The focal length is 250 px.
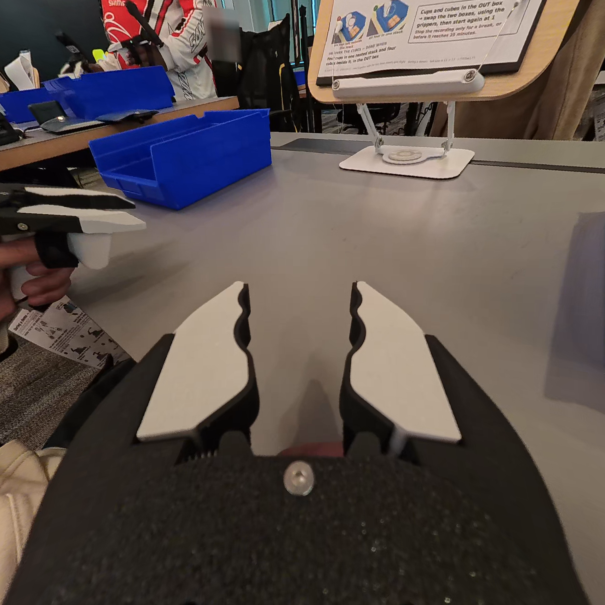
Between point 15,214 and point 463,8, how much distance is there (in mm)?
540

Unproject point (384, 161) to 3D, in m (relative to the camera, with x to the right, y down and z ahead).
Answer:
(0.165, -0.283, 0.511)

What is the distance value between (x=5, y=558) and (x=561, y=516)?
0.976ft

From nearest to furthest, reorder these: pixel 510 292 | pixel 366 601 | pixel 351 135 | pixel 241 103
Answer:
pixel 366 601 < pixel 510 292 < pixel 351 135 < pixel 241 103

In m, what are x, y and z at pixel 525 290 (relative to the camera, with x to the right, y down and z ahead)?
(0.198, -0.010, 0.226)

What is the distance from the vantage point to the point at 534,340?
0.624ft

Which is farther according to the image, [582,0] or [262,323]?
[582,0]

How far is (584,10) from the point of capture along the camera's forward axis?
993mm

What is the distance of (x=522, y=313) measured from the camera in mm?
209

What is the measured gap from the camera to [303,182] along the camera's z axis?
1.589 feet

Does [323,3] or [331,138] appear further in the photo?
[331,138]

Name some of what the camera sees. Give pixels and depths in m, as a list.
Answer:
- person (183, 53): 0.986 m
- printed paper (65, 334): 0.657 m
- instruction sheet (425, 36): 0.342 m

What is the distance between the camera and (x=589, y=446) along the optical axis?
5.48 inches

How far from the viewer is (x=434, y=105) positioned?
6.816 ft

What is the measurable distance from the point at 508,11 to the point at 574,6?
0.203ft

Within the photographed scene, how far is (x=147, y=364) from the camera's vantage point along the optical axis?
7.8 cm

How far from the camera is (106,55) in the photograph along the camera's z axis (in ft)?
3.399

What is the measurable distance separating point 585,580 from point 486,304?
0.546ft
